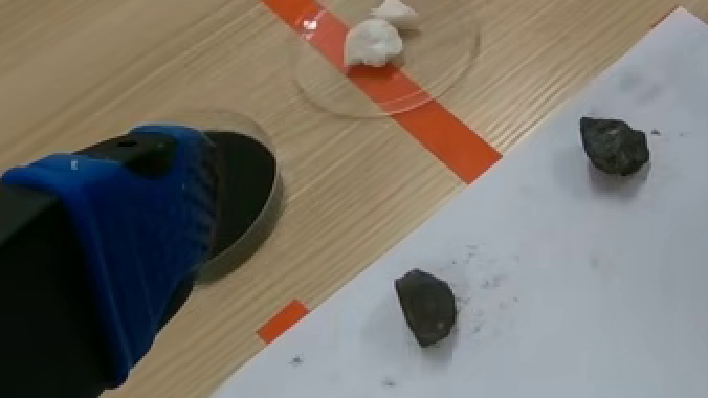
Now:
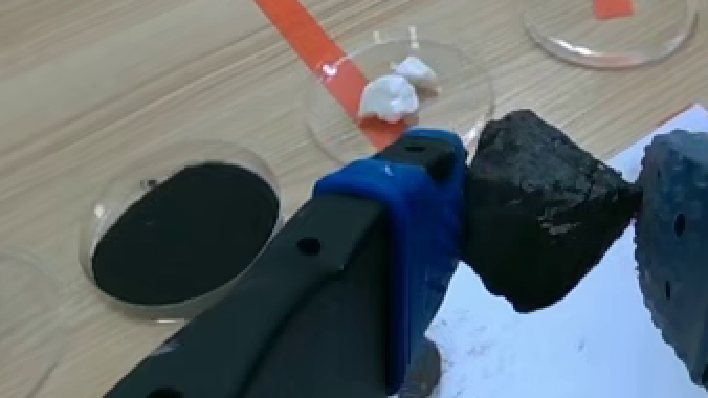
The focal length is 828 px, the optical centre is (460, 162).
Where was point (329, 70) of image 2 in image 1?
[310, 25]
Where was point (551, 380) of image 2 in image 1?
[569, 294]
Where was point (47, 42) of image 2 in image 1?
[27, 40]
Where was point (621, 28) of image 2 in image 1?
out of view
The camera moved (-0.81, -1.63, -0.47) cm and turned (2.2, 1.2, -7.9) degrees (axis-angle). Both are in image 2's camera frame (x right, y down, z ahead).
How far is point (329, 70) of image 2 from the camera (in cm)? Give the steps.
Same point in image 1: (310, 25)
Lens distortion: small
Corrected for the turn = (310, 25) rotated by (-2.2, -1.2, 7.9) degrees = (311, 37)
Disparity in y = 37 − 70 = -33 px
Pixels from centre = 37 − 162 = -125 px
Depth = (focal length × move down − pixels from centre × move ahead) / disparity = (828 × (-1.63) − (-125) × (-0.47)) / (-33) = (-1349.64 − 58.75) / (-33) = -1408.39 / (-33) = 42.7 cm
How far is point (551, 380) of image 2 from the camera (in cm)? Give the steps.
Same point in image 1: (569, 294)
Lens distortion: small
Corrected for the turn = (569, 294) rotated by (-2.2, -1.2, 7.9) degrees = (531, 339)
Disparity in y = 339 − 380 = -41 px
Pixels from centre = 339 − 162 = 177 px
Depth = (focal length × move down − pixels from centre × move ahead) / disparity = (828 × (-1.63) − 177 × (-0.47)) / (-41) = (-1349.64 − (-83.19)) / (-41) = -1266.45 / (-41) = 30.9 cm
